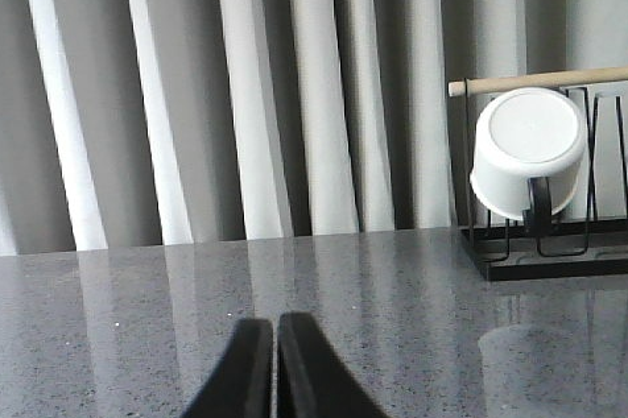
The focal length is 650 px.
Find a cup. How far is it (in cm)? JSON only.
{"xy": [532, 129], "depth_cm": 54.9}
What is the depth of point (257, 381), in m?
0.091
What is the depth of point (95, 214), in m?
0.830
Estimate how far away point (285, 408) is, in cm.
9.6
